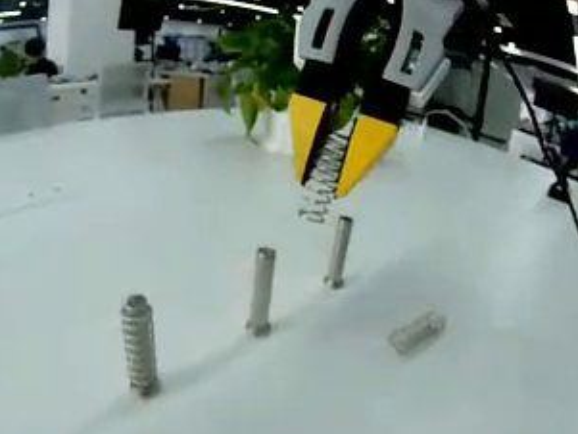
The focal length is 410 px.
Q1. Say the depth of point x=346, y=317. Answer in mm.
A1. 291 mm

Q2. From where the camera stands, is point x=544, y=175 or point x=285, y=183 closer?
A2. Point x=285, y=183

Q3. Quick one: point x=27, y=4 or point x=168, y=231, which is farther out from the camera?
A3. Point x=27, y=4

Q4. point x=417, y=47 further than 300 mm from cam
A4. No

